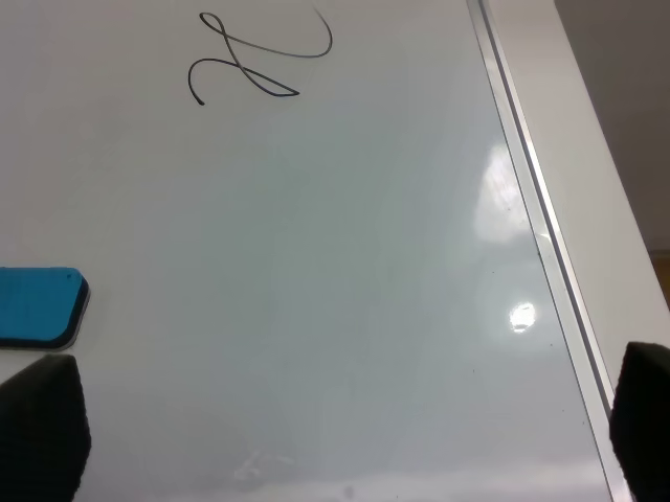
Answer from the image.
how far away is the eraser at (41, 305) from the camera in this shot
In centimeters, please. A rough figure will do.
42 centimeters
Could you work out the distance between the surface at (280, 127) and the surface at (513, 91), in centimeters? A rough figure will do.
21 centimeters
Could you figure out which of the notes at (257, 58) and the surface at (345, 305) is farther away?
the notes at (257, 58)
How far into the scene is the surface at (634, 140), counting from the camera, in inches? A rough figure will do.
43 inches
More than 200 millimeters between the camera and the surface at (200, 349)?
yes
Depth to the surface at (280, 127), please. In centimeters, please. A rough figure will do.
54 centimeters
